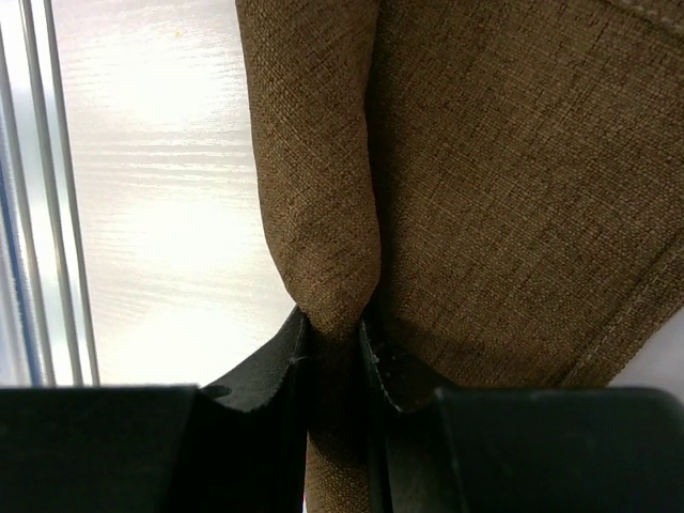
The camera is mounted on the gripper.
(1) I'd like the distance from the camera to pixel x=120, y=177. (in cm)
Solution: 20.1 centimetres.
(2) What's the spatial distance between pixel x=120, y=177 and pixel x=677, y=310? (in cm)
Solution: 22.1 centimetres.
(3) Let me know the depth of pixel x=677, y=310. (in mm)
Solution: 105 millimetres.
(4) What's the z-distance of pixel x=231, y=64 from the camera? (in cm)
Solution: 15.9 centimetres.
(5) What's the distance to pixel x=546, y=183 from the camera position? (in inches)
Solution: 4.6 inches.
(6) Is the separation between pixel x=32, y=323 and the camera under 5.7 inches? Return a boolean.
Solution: False
